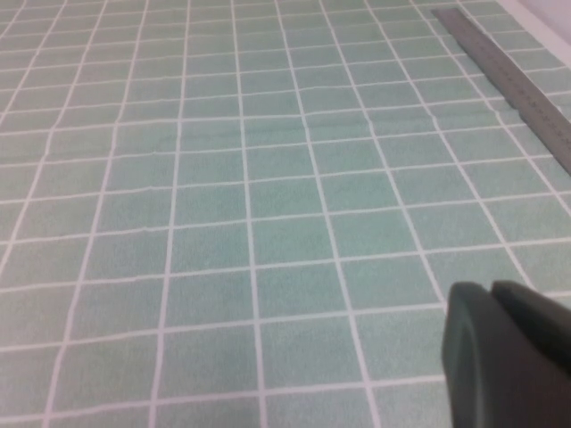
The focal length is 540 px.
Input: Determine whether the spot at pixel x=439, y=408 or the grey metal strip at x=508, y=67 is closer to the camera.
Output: the spot at pixel x=439, y=408
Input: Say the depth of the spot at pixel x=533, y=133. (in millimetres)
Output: approx. 416 millimetres
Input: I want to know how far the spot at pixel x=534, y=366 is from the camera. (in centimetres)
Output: approx. 6.0 centimetres
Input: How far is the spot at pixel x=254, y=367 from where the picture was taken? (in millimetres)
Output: approx. 268 millimetres
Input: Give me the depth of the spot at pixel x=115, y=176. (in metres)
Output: approx. 0.389 metres
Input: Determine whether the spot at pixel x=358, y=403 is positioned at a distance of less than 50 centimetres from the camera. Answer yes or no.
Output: yes
